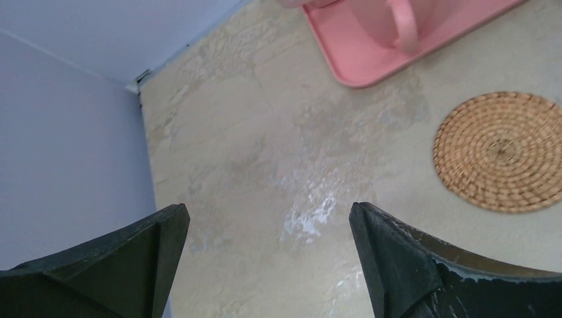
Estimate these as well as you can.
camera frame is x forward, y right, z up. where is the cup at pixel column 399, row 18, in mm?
221, 89, 112
